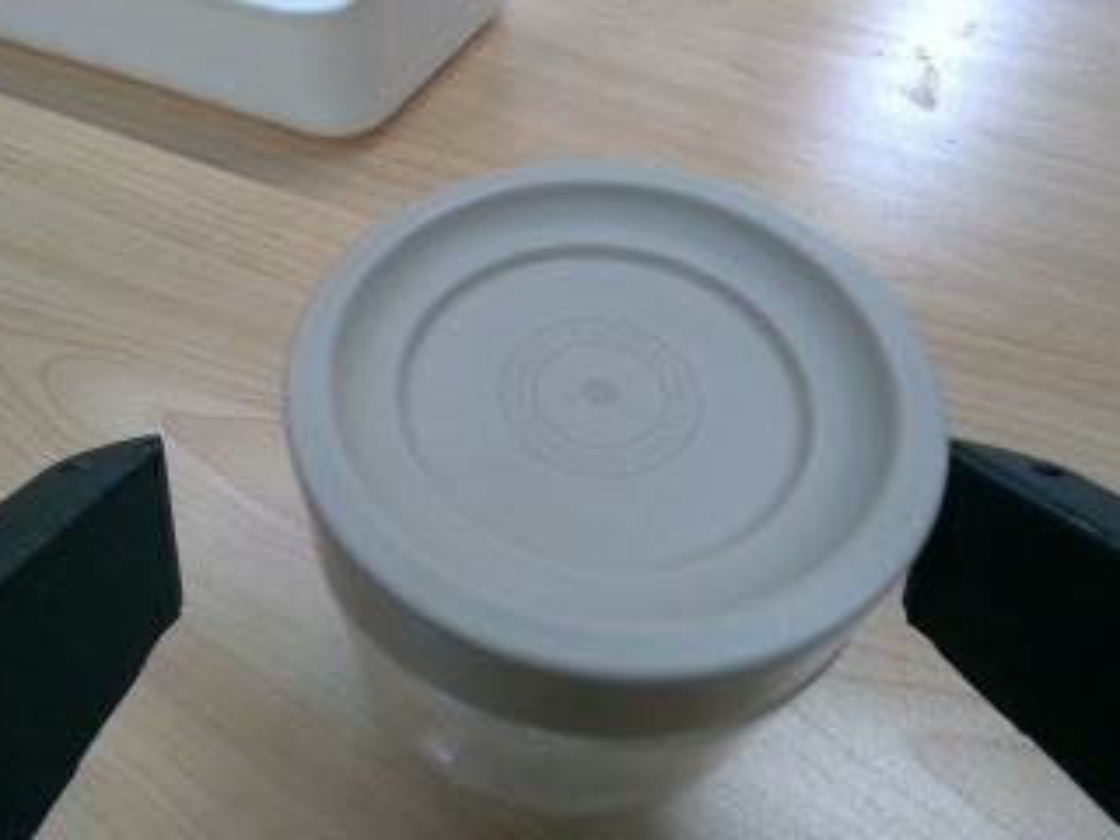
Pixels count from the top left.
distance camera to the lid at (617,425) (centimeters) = 10
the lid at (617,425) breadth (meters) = 0.07
